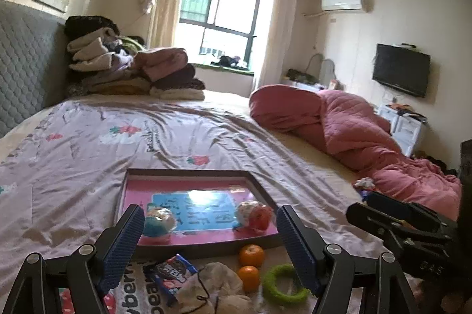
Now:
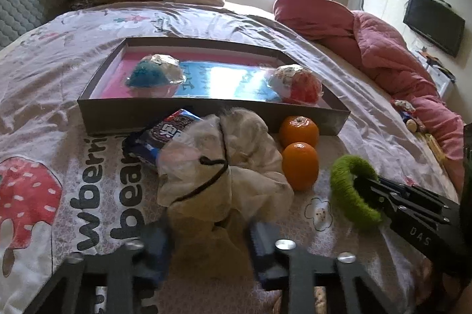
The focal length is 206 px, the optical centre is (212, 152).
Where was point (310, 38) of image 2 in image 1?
[282, 131]
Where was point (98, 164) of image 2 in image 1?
[131, 282]
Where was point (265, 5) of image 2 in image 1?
[243, 87]
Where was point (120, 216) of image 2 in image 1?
[151, 310]
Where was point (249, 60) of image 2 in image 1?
[223, 182]
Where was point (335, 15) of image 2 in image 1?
[303, 104]
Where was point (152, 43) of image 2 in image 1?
[147, 173]
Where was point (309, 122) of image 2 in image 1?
[257, 250]
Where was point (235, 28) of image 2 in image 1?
[213, 139]
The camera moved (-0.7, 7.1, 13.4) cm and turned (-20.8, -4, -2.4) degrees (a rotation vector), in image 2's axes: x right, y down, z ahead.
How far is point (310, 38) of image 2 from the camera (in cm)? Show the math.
In image 1: (282, 131)
Lens distortion: too large to triangulate
Estimated depth ≈ 73.4 cm
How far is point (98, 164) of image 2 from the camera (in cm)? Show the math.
In image 1: (131, 282)
Lens distortion: too large to triangulate
Estimated depth ≈ 14.6 cm
